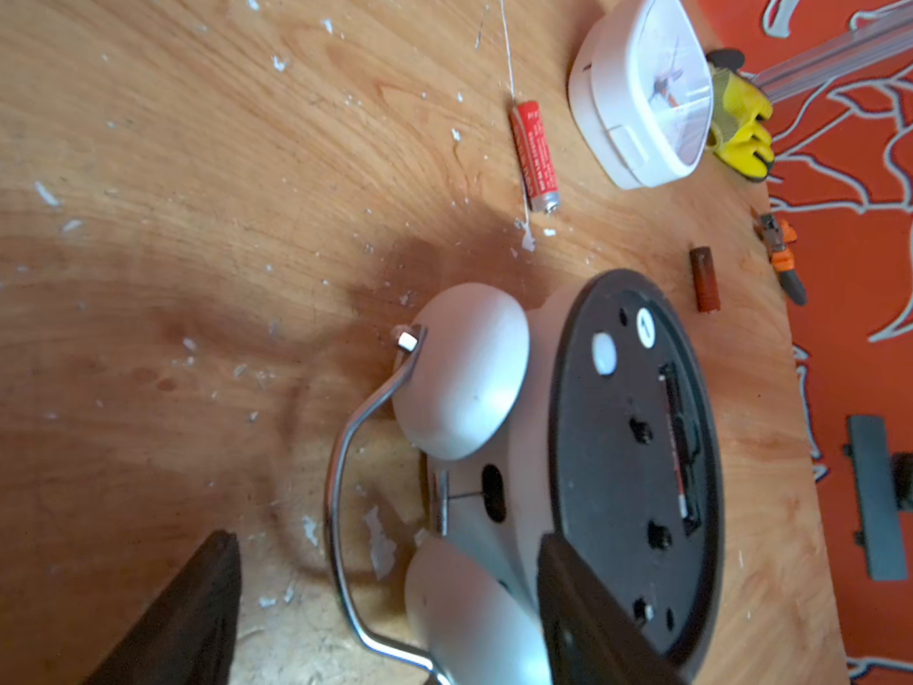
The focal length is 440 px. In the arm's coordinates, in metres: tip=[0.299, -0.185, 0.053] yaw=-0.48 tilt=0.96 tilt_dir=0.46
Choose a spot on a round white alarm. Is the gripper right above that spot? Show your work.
Round white alarm: pixel (639, 84)
Spot straight below the gripper: (334, 534)
Error right in the picture ~ 0.154 m
Error up in the picture ~ 0.187 m
Picture right, in the arm's axes = (cos(yaw), sin(yaw)) = (cos(-0.48), sin(-0.48)) = (0.887, -0.462)
Picture up, in the arm's axes = (-sin(yaw), cos(yaw)) = (0.462, 0.887)
Move = error right * picture right + error up * picture up = 0.154 * (0.887, -0.462) + 0.187 * (0.462, 0.887) = (0.223, 0.095) m
New position = tip + move = (0.299, -0.185) + (0.223, 0.095) = (0.522, -0.090) m
Distance to move = sqrt(0.223**2 + 0.095**2) = 0.242 m
Lined up (within 0.02 m)? 0.242 >= 0.02, so no
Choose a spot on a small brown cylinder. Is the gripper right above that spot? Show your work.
Small brown cylinder: pixel (701, 257)
Spot straight below the gripper: (334, 534)
Error right in the picture ~ 0.323 m
Error up in the picture ~ 0.147 m
Picture right, in the arm's axes = (cos(yaw), sin(yaw)) = (cos(-0.48), sin(-0.48)) = (0.887, -0.462)
Picture up, in the arm's axes = (-sin(yaw), cos(yaw)) = (0.462, 0.887)
Move = error right * picture right + error up * picture up = 0.323 * (0.887, -0.462) + 0.147 * (0.462, 0.887) = (0.354, -0.019) m
New position = tip + move = (0.299, -0.185) + (0.354, -0.019) = (0.653, -0.204) m
Distance to move = sqrt(0.354**2 + (-0.019)**2) = 0.355 m
Lined up (within 0.02 m)? 0.355 >= 0.02, so no
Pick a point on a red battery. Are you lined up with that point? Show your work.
Red battery: pixel (526, 114)
Spot straight below the gripper: (334, 534)
Error right in the picture ~ 0.094 m
Error up in the picture ~ 0.159 m
Picture right, in the arm's axes = (cos(yaw), sin(yaw)) = (cos(-0.48), sin(-0.48)) = (0.887, -0.462)
Picture up, in the arm's axes = (-sin(yaw), cos(yaw)) = (0.462, 0.887)
Move = error right * picture right + error up * picture up = 0.094 * (0.887, -0.462) + 0.159 * (0.462, 0.887) = (0.157, 0.098) m
New position = tip + move = (0.299, -0.185) + (0.157, 0.098) = (0.456, -0.087) m
Distance to move = sqrt(0.157**2 + 0.098**2) = 0.185 m
Lined up (within 0.02 m)? 0.185 >= 0.02, so no
